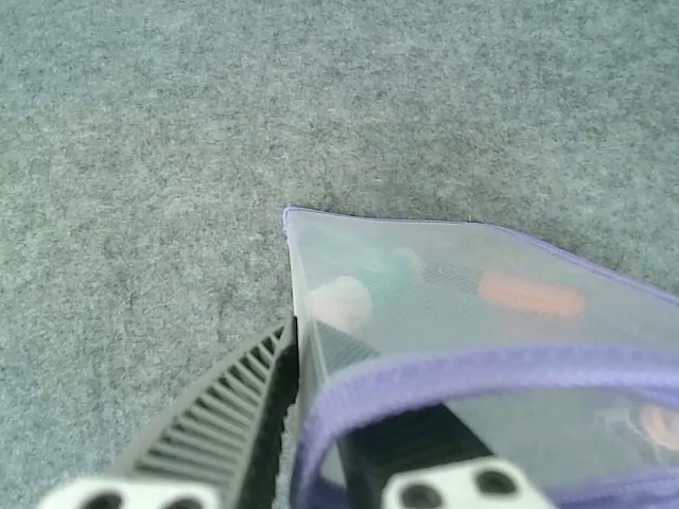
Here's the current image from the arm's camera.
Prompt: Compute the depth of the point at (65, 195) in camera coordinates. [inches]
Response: 11.5

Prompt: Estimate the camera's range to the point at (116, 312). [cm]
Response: 27.3

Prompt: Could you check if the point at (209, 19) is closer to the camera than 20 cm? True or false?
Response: false

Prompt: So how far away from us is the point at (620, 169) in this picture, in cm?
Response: 30.2

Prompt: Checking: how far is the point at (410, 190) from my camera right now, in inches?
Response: 11.7

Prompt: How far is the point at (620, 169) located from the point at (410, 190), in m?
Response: 0.133

